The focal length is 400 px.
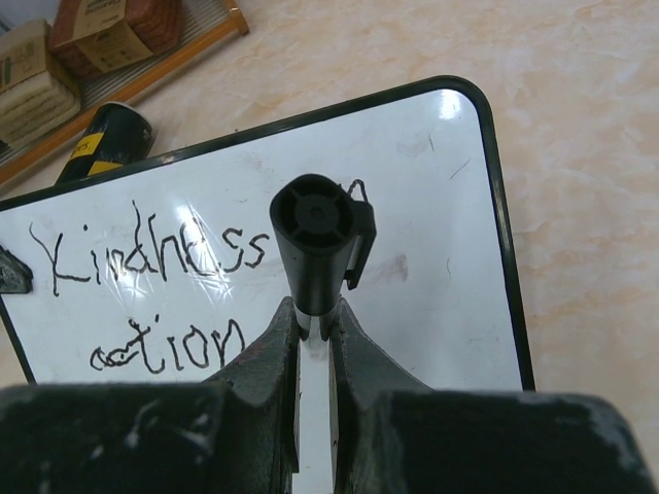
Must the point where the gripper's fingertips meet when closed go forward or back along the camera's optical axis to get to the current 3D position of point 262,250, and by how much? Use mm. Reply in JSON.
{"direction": "forward", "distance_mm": 56}

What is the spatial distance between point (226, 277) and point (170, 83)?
1.259 feet

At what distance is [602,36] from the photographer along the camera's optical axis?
0.34 meters

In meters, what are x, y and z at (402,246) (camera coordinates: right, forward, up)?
(0.034, 0.190, 0.002)

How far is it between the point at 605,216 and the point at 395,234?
0.18 meters

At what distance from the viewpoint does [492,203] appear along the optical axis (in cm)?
17.8

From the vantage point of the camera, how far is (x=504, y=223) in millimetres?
179

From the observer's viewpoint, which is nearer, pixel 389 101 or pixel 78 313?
pixel 389 101

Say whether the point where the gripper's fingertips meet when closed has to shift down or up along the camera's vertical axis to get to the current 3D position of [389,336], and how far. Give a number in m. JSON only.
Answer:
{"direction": "down", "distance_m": 0.022}

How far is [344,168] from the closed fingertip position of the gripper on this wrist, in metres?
0.07

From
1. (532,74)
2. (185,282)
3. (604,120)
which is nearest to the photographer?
(185,282)

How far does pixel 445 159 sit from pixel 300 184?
0.408 ft

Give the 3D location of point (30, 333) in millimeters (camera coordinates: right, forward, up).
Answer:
(-186, 249, -52)

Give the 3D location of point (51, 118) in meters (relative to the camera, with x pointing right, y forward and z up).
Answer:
(-0.336, 0.483, 0.159)

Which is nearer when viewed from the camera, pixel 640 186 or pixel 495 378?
pixel 495 378

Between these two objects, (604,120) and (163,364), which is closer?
(163,364)

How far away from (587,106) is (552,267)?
14.1 cm

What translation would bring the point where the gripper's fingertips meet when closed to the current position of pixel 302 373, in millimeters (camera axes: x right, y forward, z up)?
(-11, 65, -45)

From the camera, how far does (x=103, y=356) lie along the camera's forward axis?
0.24m

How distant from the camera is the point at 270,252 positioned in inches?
8.03

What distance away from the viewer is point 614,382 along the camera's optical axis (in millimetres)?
233

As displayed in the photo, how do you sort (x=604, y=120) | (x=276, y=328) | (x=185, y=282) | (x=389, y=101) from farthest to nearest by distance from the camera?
(x=604, y=120) → (x=185, y=282) → (x=389, y=101) → (x=276, y=328)

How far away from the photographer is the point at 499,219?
0.18 metres

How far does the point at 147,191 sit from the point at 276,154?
74mm

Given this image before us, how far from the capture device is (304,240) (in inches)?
2.80

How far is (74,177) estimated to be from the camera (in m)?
0.38

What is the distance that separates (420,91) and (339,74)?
26.3cm
